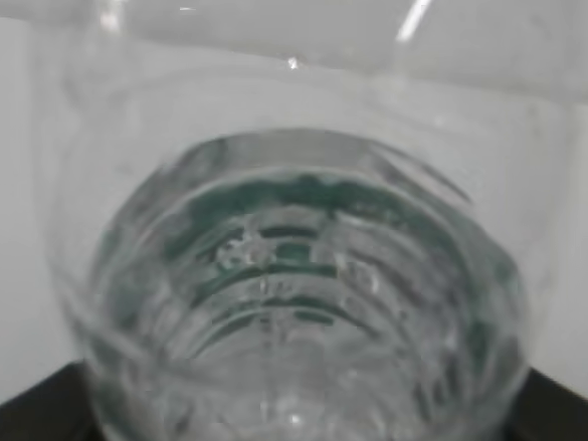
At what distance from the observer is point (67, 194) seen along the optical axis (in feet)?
0.728

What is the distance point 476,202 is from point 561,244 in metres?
0.040

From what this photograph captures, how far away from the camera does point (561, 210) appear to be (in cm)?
23.8

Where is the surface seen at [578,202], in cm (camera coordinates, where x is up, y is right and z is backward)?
(0.9, 14.0, -24.4)

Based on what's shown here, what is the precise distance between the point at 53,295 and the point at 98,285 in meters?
0.015

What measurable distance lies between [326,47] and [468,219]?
194 millimetres

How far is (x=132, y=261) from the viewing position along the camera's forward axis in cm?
19.0

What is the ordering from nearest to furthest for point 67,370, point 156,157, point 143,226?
point 67,370 → point 143,226 → point 156,157

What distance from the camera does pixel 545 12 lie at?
324 mm

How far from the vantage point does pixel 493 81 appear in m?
0.354

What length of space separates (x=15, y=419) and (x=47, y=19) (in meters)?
0.391

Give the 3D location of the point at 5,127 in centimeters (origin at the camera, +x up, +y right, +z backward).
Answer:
(5.0, -15.3, -26.1)

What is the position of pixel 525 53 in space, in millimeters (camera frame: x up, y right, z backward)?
(117, 162, -342)

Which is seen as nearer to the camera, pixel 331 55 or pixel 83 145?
pixel 83 145

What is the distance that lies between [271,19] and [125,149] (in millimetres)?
169

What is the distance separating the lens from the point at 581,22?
0.325 meters

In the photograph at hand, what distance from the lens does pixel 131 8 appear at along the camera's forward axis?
37.1 cm

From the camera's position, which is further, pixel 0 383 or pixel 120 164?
pixel 120 164

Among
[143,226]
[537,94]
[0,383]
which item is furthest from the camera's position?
[537,94]

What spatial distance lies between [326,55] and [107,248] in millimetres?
236

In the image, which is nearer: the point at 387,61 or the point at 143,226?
the point at 143,226

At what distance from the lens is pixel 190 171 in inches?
9.58

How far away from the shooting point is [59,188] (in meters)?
0.225
